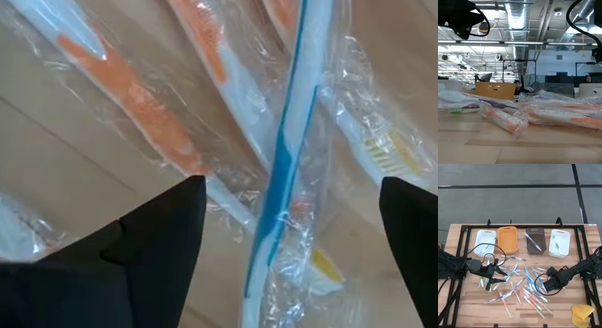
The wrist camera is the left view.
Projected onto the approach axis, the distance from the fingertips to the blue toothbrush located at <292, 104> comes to 0.011 meters.
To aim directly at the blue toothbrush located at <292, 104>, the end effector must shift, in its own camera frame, up.
